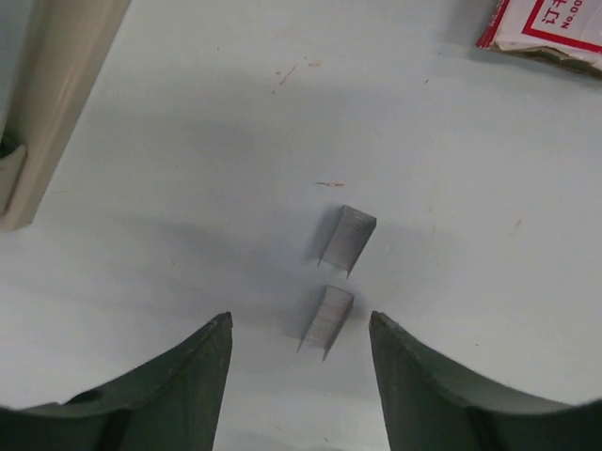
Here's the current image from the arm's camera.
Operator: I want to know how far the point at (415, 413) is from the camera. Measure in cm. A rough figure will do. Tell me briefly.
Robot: The point at (415, 413) has a depth from the camera of 9 cm.
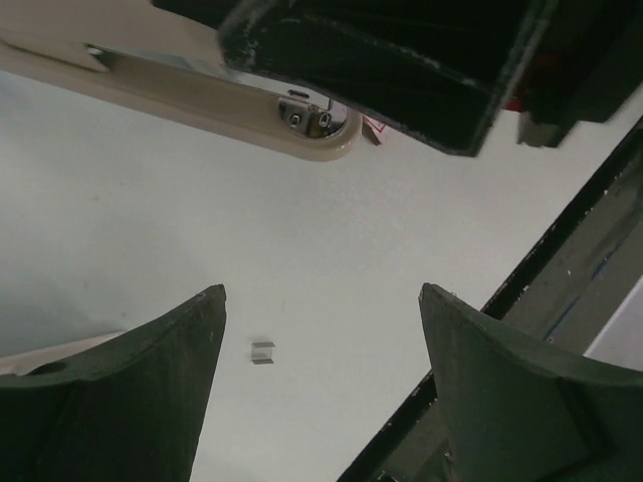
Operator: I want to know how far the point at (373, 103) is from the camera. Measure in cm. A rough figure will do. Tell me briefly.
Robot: The point at (373, 103) has a depth from the camera of 11 cm.
